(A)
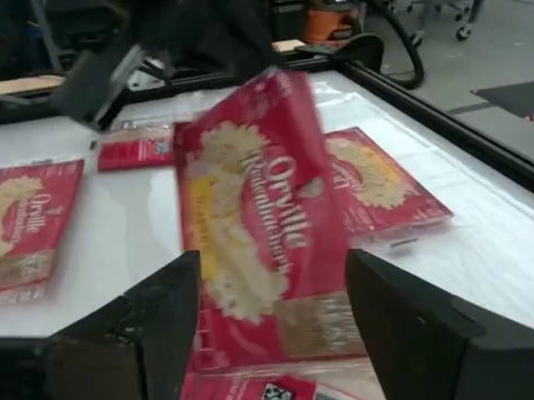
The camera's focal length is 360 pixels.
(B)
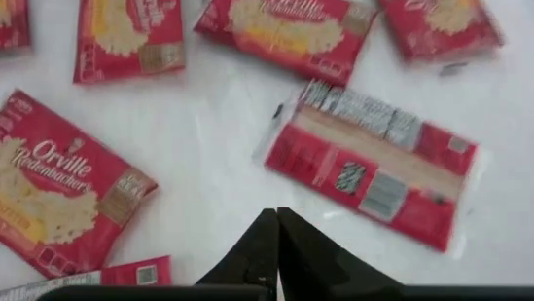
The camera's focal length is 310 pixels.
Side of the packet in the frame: left.
